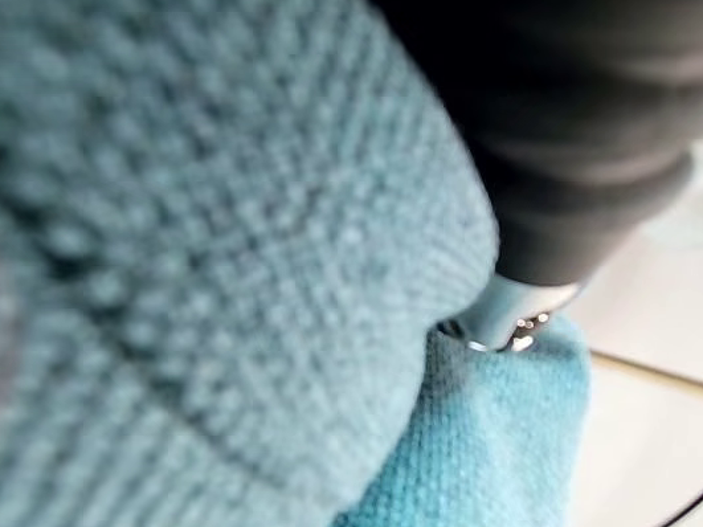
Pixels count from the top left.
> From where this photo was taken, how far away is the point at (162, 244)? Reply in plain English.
The distance between the lens and the point at (162, 244) is 4.6 cm.
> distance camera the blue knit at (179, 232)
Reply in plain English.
The z-distance from the camera to the blue knit at (179, 232) is 4.7 cm.
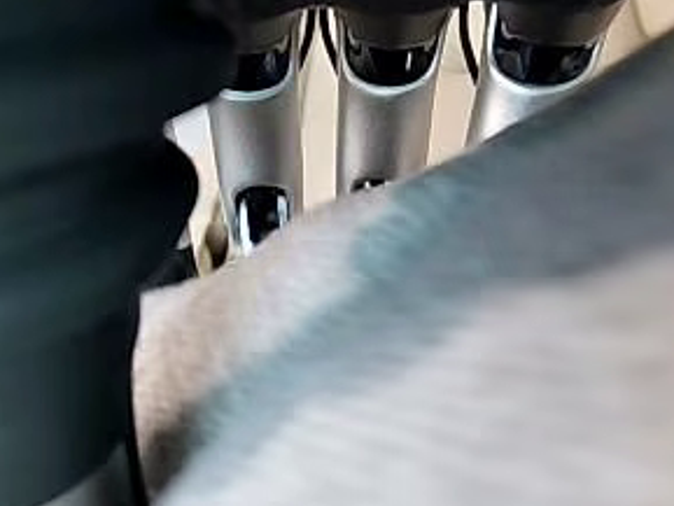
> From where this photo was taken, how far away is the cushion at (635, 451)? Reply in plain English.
The distance between the lens and the cushion at (635, 451) is 5.1 cm.
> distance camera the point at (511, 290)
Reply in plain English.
The z-distance from the camera to the point at (511, 290) is 6.3 cm.
